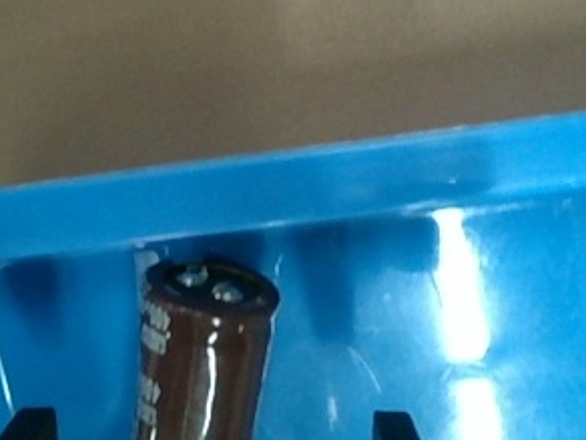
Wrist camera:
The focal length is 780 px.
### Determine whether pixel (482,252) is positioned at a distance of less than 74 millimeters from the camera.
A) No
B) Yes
A)

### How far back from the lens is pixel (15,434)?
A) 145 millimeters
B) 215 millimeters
A)

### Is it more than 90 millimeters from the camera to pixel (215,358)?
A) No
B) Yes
B)

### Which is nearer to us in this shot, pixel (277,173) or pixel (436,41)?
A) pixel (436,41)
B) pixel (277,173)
B)

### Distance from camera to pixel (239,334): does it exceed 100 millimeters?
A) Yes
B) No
A)

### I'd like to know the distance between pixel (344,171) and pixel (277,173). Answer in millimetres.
12 millimeters.

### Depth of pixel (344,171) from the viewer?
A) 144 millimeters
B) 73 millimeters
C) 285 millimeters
A)

